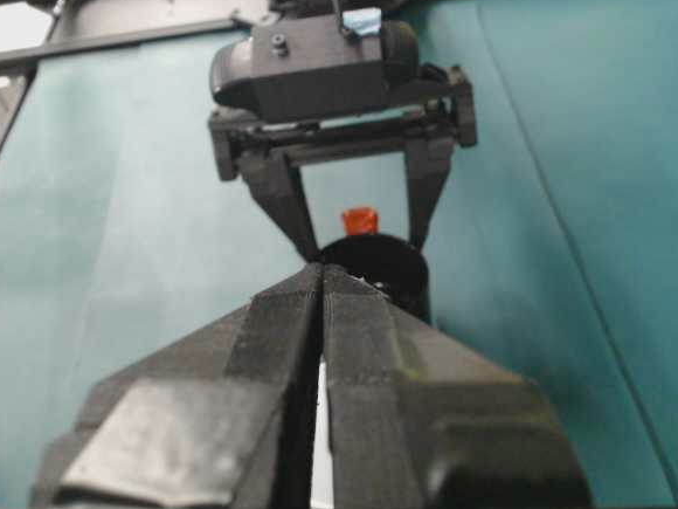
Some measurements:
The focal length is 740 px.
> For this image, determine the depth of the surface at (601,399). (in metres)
Its depth is about 0.403 metres.
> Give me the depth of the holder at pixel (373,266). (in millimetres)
Estimated at 439 millimetres.
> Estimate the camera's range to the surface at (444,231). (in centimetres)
Maybe 52.7 centimetres.
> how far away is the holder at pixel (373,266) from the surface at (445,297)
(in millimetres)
Close to 66 millimetres.
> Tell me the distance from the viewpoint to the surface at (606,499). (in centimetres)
It's 35.9 centimetres away.
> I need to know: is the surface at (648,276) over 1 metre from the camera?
no
